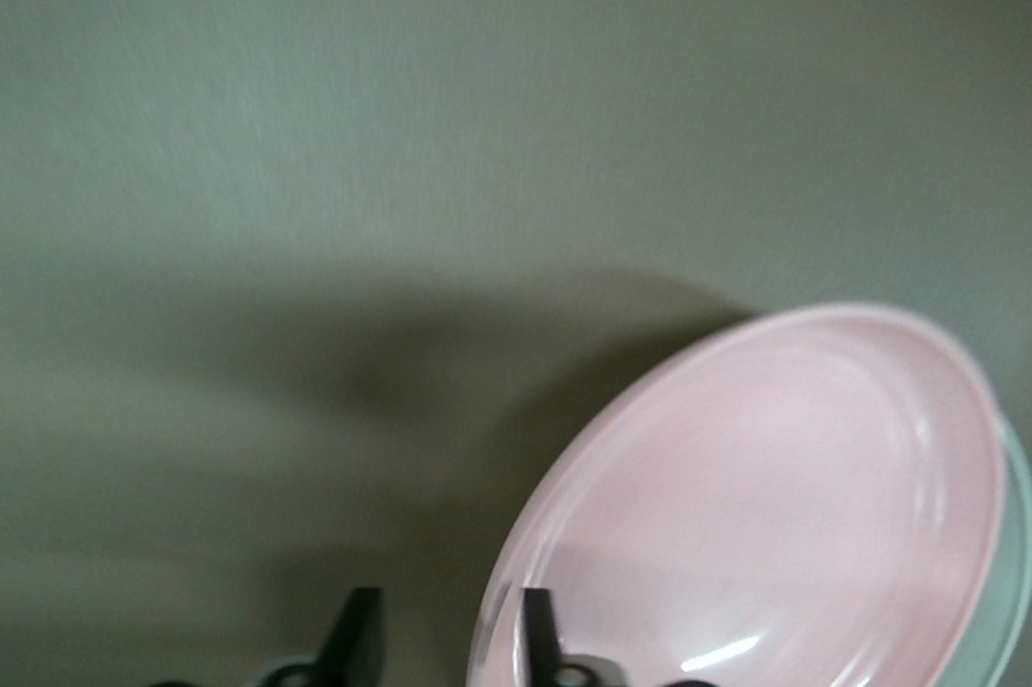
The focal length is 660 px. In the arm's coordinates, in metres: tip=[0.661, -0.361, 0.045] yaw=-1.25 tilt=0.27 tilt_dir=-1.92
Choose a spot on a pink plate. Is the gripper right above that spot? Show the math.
Pink plate: at (759, 539)
Where the gripper would land: (425, 534)
Gap right in the picture ≈ 0.114 m
Gap up in the picture ≈ -0.013 m
Picture right, in the arm's axes = (cos(yaw), sin(yaw)) = (cos(-1.25), sin(-1.25)) = (0.315, -0.949)
Picture up, in the arm's axes = (-sin(yaw), cos(yaw)) = (0.949, 0.315)
Move = gap right * picture right + gap up * picture up = 0.114 * (0.315, -0.949) + (-0.013) * (0.949, 0.315) = (0.024, -0.112) m
Target = tip + move = (0.661, -0.361) + (0.024, -0.112) = (0.685, -0.473) m
Distance to move = sqrt(0.024^2 + (-0.112)^2) = 0.115 m
Lined up (within 0.02 m)? 0.115 >= 0.02, so no
